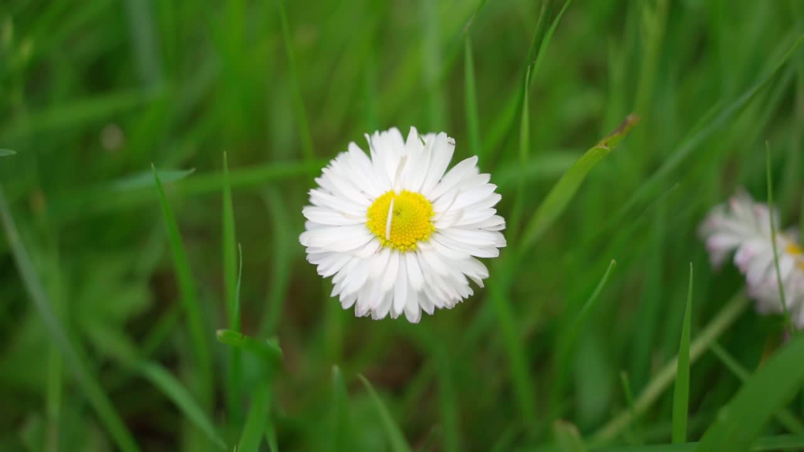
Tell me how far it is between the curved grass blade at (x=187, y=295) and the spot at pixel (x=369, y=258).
3.0cm.
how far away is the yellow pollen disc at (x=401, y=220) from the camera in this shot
9.4cm.
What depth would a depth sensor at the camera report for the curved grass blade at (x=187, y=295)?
10.8cm.
